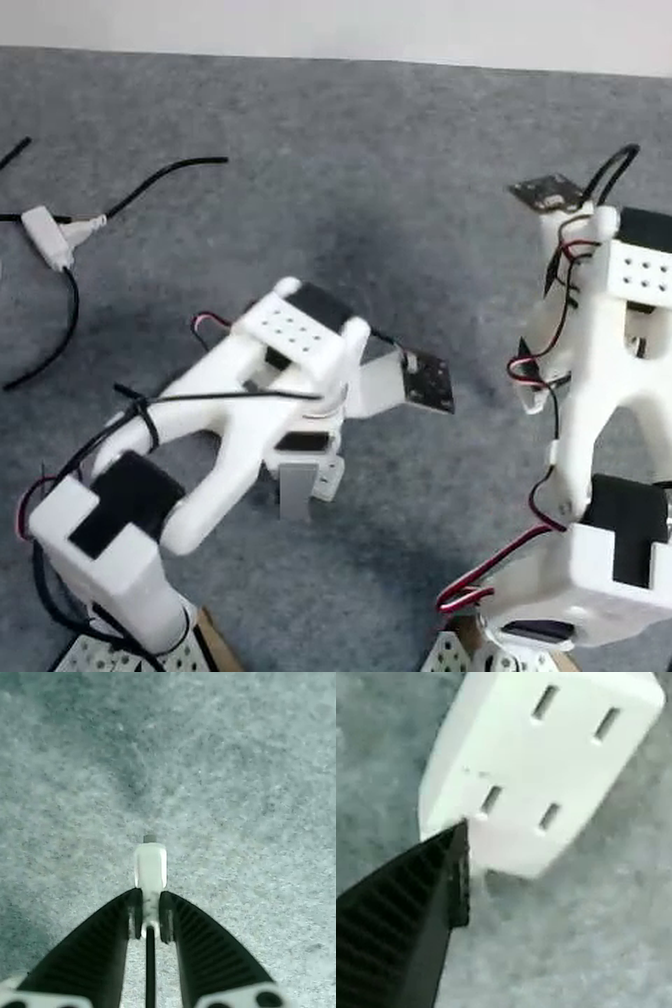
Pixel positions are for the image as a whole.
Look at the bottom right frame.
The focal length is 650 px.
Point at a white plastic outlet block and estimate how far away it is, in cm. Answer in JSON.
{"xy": [542, 734], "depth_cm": 10.8}
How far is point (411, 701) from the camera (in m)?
0.12
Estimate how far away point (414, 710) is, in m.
0.12
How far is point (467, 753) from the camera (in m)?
0.11
